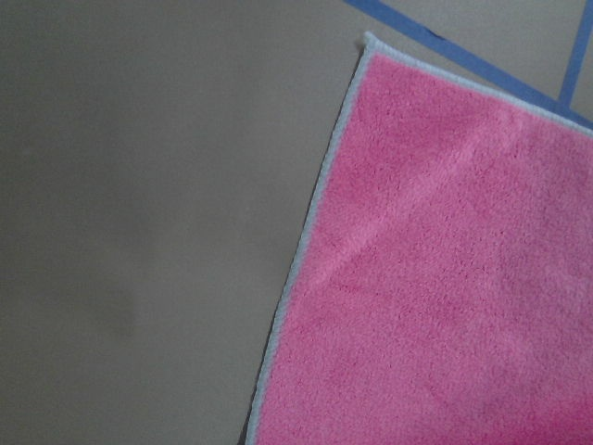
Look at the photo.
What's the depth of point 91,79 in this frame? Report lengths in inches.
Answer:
roughly 7.8 inches
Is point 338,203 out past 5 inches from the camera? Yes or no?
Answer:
yes
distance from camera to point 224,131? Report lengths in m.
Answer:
roughly 0.214 meters
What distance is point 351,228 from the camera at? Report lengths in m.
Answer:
roughly 0.227 meters
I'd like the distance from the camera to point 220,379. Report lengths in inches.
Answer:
roughly 8.6 inches
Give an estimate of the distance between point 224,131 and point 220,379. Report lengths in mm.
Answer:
roughly 125 millimeters
